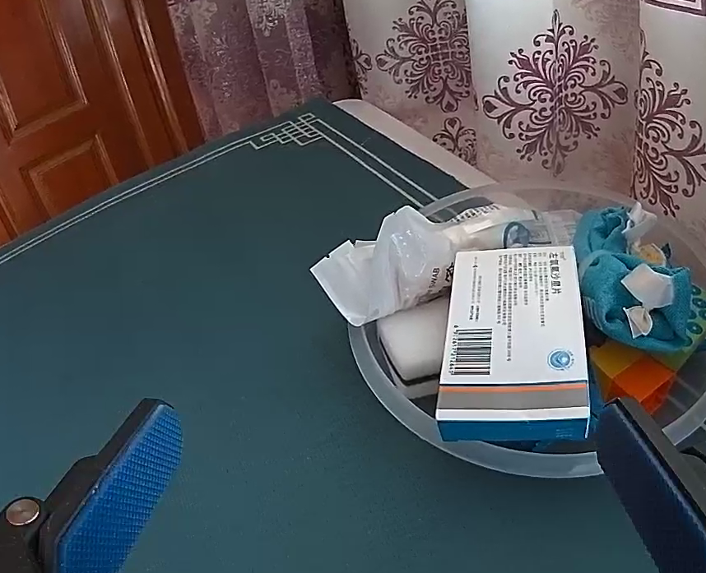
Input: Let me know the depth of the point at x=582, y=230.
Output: 26.4 cm
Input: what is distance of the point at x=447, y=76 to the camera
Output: 53.7 cm
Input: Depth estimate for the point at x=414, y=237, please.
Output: 26.3 cm
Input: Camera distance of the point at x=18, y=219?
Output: 91.1 cm
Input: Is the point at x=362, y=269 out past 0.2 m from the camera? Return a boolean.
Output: True
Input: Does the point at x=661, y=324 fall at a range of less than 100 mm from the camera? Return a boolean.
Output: False
